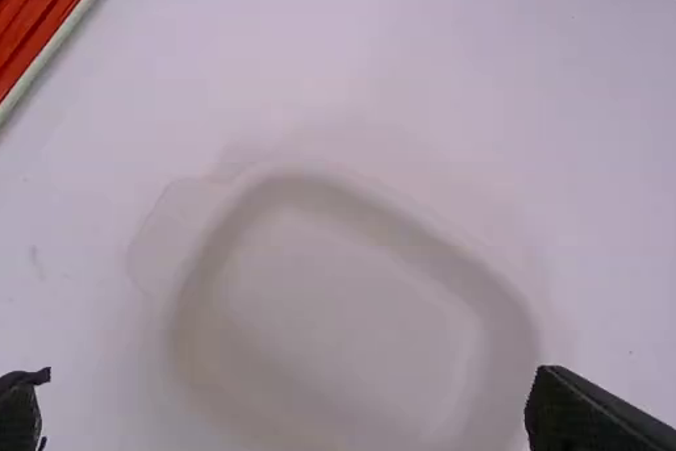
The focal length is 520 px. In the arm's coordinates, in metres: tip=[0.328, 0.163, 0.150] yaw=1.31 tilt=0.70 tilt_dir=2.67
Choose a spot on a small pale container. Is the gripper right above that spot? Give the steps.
Small pale container: at (350, 324)
Spot straight below the gripper: (228, 353)
Gap right in the image: about 0.067 m
Gap up in the image: about 0.015 m
Image right, in the arm's axes = (cos(yaw), sin(yaw)) = (cos(1.31), sin(1.31)) = (0.258, 0.966)
Image up, in the arm's axes = (-sin(yaw), cos(yaw)) = (-0.966, 0.258)
Move = gap right * image right + gap up * image up = 0.067 * (0.258, 0.966) + 0.015 * (-0.966, 0.258) = (0.003, 0.069) m
Target = tip + move = (0.328, 0.163) + (0.003, 0.069) = (0.331, 0.232) m
Length of the move = sqrt(0.003^2 + 0.069^2) = 0.069 m
Lined up (within 0.02 m)? 0.069 >= 0.02, so no
